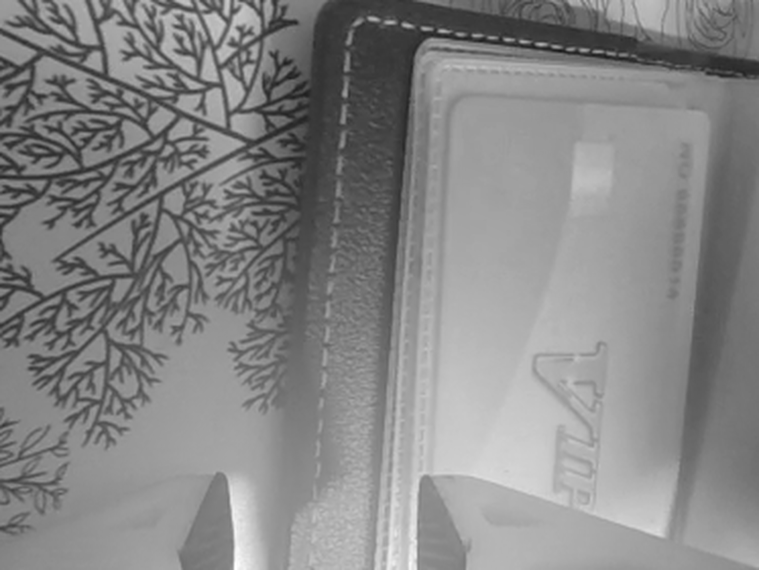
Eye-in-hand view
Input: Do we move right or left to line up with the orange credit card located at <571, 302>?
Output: Right
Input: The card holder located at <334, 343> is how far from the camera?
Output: ~97 millimetres
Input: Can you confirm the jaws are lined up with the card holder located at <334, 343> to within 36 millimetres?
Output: Yes
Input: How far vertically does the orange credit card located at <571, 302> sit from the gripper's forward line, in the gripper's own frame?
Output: Up: 13 millimetres
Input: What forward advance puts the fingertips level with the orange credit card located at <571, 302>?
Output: ~27 millimetres
